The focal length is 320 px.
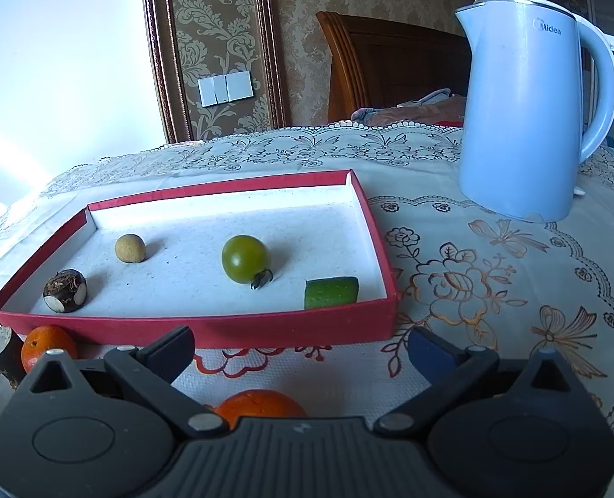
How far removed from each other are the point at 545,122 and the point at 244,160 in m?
0.417

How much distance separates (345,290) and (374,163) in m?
0.295

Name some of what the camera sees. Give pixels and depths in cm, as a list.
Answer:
- green chunk (331, 292): 17.3 cm
- orange (261, 407): 11.9 cm
- light blue kettle (529, 108): 23.5 cm
- green tomato (245, 259): 21.6 cm
- small tan fruit (130, 248): 25.8 cm

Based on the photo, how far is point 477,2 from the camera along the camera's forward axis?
22.4 cm

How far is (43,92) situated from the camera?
2.019 ft

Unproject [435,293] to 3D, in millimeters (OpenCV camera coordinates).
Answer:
(87, 30, 208)

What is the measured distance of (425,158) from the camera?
1.453 ft

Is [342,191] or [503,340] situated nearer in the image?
[503,340]

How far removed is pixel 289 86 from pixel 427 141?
741mm

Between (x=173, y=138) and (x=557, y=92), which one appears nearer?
(x=557, y=92)

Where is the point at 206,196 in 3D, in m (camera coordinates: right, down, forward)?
(-0.104, -0.055, 0.326)

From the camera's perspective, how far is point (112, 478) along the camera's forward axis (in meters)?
0.036

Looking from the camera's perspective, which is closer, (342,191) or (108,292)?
(108,292)

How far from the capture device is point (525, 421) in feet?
0.159

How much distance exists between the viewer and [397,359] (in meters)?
0.168

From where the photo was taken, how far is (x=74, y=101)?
2.252 ft

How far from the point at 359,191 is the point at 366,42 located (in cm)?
112.5

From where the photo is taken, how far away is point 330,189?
0.320 m
